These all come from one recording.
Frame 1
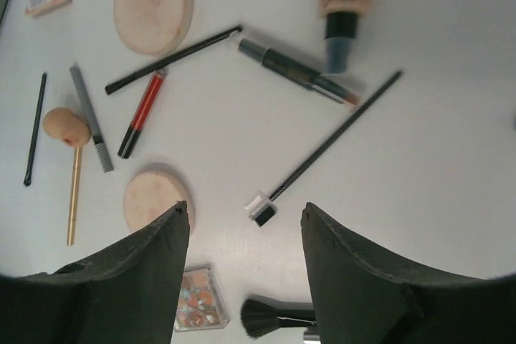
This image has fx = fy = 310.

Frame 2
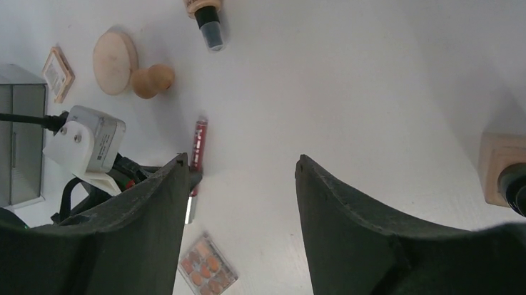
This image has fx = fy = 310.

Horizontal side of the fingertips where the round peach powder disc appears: left
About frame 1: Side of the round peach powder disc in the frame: left.
